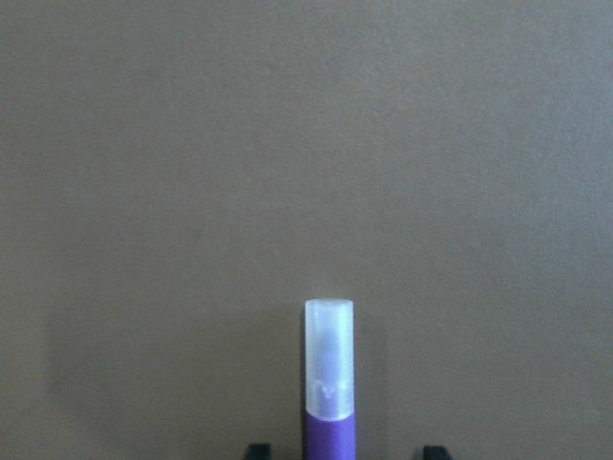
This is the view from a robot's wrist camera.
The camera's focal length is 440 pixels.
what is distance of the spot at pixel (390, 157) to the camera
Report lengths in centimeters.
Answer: The camera is 15.3 centimeters from the spot at pixel (390, 157).
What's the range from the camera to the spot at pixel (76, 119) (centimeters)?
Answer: Its depth is about 15.2 centimeters.
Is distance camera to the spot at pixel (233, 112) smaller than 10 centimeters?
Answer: No
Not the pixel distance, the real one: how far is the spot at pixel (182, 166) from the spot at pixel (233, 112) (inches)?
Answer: Looks like 1.0 inches.
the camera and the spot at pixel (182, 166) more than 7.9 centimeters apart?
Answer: Yes
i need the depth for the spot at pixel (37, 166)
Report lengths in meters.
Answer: Maybe 0.152 meters.
